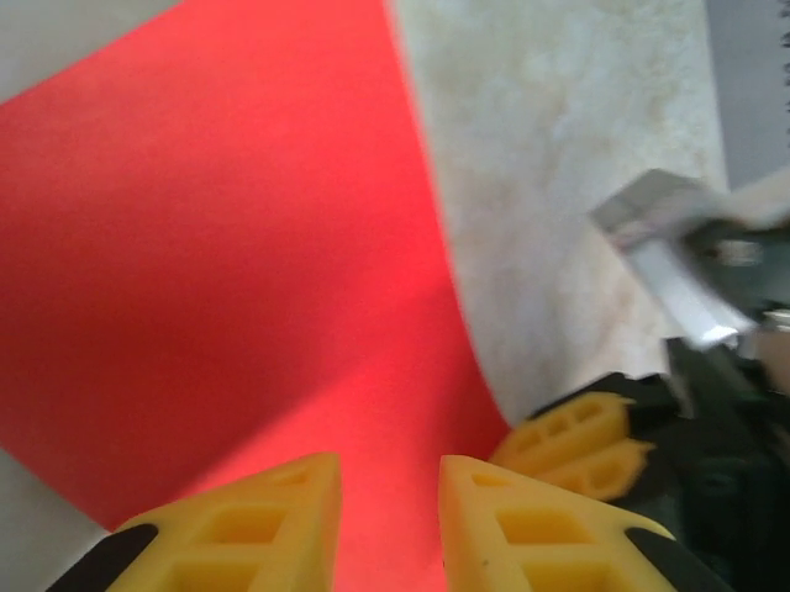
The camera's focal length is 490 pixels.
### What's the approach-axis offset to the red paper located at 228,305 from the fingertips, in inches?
1.1 in

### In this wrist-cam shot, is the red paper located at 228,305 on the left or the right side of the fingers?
Left

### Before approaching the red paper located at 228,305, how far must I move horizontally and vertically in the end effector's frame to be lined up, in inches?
Left 1.4 in, up 0.9 in

